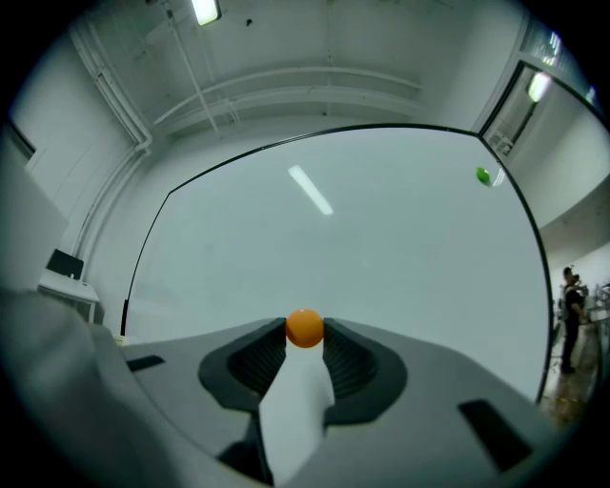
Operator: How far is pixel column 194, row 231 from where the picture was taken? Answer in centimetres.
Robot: about 29.7 cm
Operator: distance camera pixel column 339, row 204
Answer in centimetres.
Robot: about 19.6 cm
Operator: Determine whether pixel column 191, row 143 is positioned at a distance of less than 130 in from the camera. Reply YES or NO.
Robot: YES
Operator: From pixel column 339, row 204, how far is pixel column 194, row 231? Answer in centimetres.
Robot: about 33.3 cm
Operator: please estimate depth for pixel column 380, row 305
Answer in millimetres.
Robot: about 131 mm
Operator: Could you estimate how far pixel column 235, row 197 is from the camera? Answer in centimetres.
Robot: about 28.7 cm
